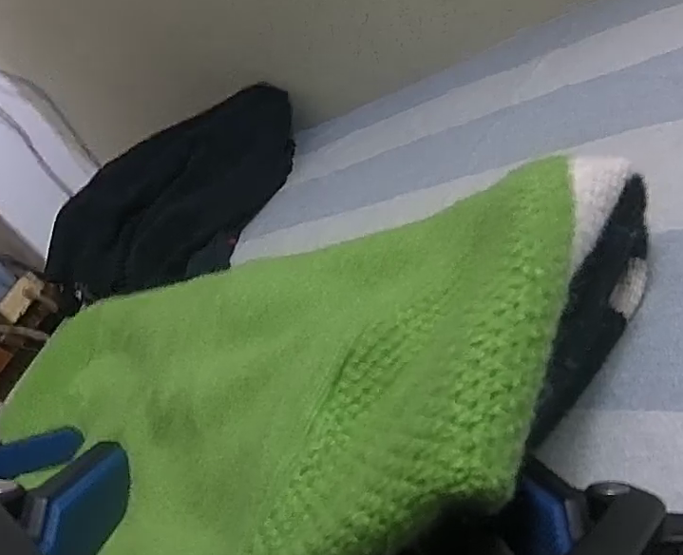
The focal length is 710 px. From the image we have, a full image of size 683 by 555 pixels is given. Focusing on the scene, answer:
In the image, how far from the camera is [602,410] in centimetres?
17.5

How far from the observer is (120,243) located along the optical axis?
571mm

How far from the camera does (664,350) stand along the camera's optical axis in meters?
0.174

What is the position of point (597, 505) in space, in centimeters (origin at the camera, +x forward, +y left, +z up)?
(9.4, -3.7, -3.3)

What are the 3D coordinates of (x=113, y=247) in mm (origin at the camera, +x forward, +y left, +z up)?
(570, 191, 26)

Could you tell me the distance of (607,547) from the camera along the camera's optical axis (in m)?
0.078

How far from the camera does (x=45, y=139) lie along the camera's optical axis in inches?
36.35

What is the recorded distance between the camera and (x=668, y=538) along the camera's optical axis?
82mm

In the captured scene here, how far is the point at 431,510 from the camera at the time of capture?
9.4 cm

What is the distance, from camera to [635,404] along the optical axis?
168mm

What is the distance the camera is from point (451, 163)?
0.385 metres
